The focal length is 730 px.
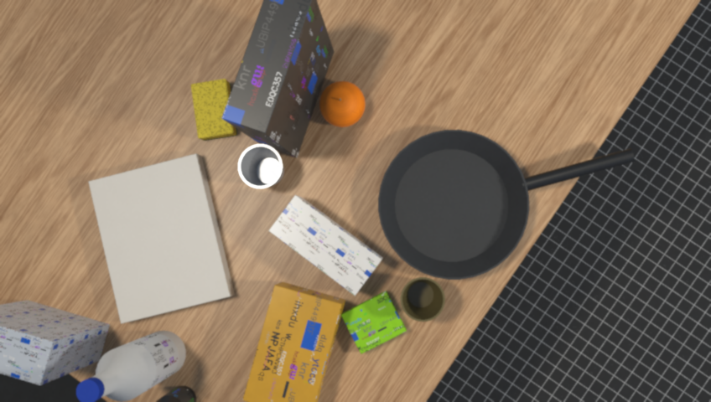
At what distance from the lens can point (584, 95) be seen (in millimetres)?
1204

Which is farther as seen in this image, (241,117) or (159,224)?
(159,224)

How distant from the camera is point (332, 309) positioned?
112.9 cm

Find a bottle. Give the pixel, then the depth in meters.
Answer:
(134, 368), 1.016 meters

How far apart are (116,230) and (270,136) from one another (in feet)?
1.290

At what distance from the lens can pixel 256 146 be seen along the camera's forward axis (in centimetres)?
114.5

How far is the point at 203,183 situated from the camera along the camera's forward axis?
1199 mm

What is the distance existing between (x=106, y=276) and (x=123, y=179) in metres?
0.170

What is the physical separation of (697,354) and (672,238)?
31.8 cm

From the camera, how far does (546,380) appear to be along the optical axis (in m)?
1.979

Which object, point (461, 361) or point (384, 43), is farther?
point (461, 361)

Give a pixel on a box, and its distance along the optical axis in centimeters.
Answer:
[373, 322], 117.6 centimeters

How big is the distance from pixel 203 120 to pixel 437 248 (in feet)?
1.442

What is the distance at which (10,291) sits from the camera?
1.243 metres

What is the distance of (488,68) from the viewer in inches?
47.83

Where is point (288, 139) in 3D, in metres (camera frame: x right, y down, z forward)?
(-0.101, -0.092, 1.091)

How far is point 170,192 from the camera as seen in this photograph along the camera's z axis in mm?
1200

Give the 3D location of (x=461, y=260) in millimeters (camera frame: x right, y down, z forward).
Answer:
(174, 98, 1198)

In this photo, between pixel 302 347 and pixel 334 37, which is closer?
pixel 302 347
